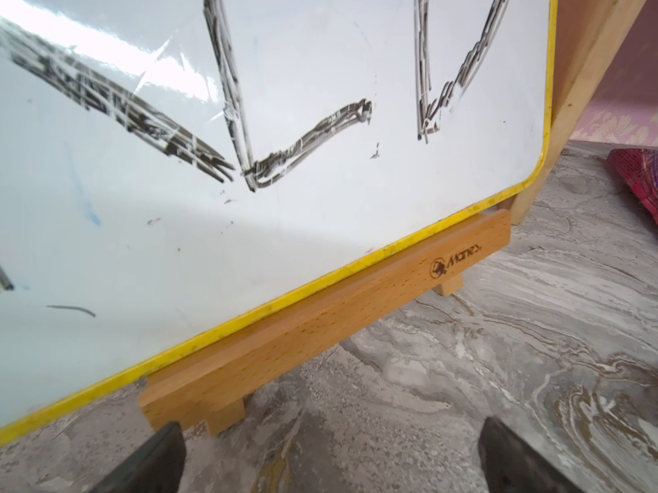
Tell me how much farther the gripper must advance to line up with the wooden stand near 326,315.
40 millimeters
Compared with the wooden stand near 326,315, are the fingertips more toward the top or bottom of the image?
bottom
